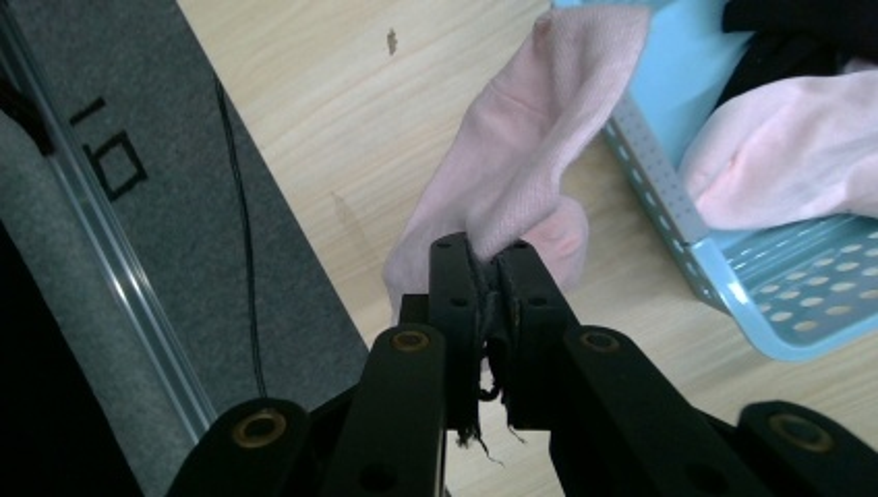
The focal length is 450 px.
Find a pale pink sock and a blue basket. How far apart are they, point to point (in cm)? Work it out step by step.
Pale pink sock: pixel (779, 170), depth ≈ 23.7 cm
Blue basket: pixel (787, 276), depth ≈ 24.3 cm
Offset across the image ≈ 5.7 cm
Depth offset = 24.3 − 23.7 = 0.6 cm
Straight-line distance = √(offset across the image² + depth offset²) = √(5.7² + 0.6²) = 5.7 cm
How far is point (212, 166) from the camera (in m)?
0.947
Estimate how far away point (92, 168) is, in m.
0.977
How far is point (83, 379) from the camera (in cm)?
104.1
